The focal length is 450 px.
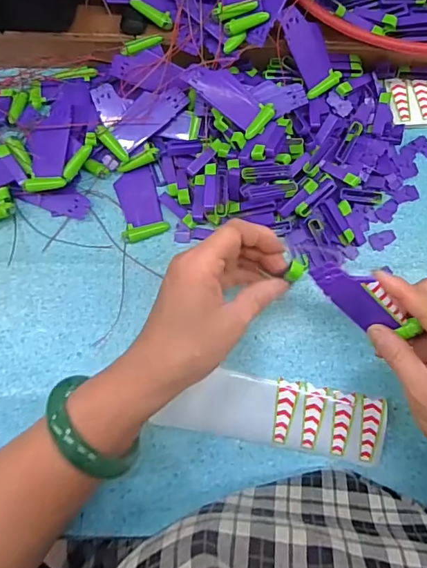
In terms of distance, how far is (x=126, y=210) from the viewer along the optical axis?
446mm

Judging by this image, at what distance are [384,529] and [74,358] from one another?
0.275 metres

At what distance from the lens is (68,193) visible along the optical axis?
44.8cm

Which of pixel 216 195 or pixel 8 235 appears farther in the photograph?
pixel 8 235

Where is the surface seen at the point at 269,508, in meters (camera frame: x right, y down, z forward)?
(0.041, 0.141, 0.335)

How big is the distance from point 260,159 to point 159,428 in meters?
0.245

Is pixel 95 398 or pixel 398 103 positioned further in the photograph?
pixel 398 103

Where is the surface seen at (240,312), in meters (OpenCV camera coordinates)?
(0.019, 0.017, 0.314)

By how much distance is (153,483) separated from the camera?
0.422 meters

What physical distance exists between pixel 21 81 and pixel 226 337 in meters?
0.362

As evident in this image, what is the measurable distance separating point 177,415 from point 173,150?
0.238 metres

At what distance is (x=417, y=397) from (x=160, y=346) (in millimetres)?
172

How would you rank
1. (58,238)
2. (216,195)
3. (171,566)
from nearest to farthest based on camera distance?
(171,566)
(216,195)
(58,238)

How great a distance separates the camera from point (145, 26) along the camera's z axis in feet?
1.325

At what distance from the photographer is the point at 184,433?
1.383ft

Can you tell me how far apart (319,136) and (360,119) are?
49 millimetres

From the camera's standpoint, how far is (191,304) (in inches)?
11.77

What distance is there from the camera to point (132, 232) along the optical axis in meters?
0.435

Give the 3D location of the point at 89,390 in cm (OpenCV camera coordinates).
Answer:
(-7.6, 6.2, 32.7)

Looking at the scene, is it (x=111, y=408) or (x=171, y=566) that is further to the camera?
(x=111, y=408)

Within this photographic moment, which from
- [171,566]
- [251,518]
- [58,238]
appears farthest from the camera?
[58,238]

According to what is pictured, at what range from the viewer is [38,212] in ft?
1.494

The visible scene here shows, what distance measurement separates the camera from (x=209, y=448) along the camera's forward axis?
41.9 cm
